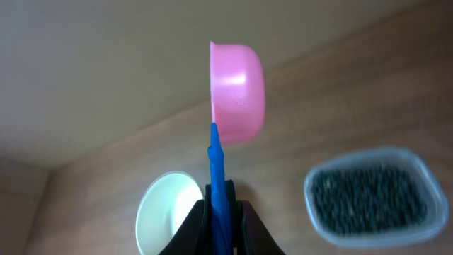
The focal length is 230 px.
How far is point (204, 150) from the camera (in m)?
0.587
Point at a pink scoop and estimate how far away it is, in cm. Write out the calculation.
Position in the image: (235, 68)
Endpoints: (237, 44), (237, 142)
Size in the image = 142 - 44 = 98 px
True size ≈ 6.3 cm
Distance = focal length × true size / size in the image = 230 × 6.3 / 98 = 14.8 cm
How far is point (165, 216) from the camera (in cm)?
49.9
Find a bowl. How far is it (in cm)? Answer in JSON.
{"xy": [393, 156], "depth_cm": 32.1}
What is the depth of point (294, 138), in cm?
47.7
